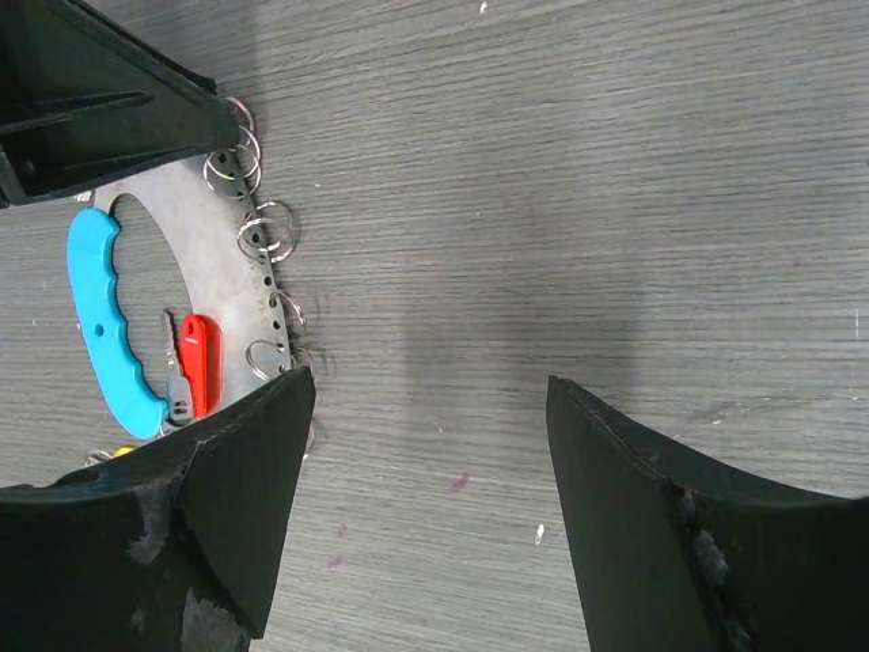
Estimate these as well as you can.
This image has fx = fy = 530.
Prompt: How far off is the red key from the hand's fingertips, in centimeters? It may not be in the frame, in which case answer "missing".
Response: 13.9

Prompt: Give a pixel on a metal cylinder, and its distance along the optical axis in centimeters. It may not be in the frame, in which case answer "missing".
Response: missing

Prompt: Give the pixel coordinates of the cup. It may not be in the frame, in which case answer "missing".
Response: missing

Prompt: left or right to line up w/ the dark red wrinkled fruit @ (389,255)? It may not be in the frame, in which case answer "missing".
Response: missing

